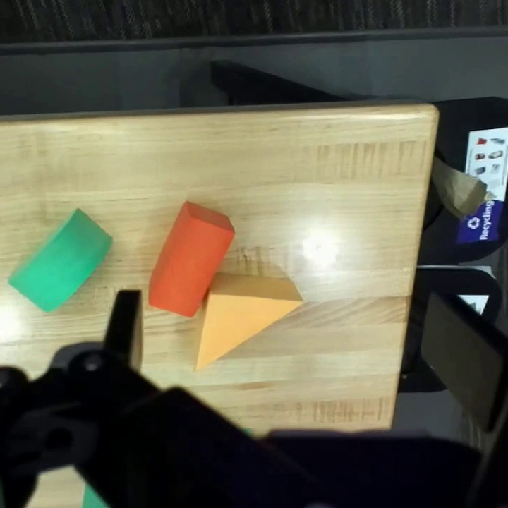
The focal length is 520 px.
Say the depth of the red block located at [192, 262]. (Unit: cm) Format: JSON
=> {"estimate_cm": 36.5}
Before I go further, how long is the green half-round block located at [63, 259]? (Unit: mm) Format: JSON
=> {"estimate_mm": 75}
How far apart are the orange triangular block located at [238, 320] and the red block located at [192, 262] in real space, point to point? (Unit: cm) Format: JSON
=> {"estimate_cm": 6.2}
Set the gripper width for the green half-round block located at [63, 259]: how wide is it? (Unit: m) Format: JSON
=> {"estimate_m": 0.039}
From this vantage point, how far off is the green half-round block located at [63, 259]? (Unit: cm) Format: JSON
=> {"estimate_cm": 36.1}
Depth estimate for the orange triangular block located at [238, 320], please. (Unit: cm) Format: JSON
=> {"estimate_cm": 39.1}
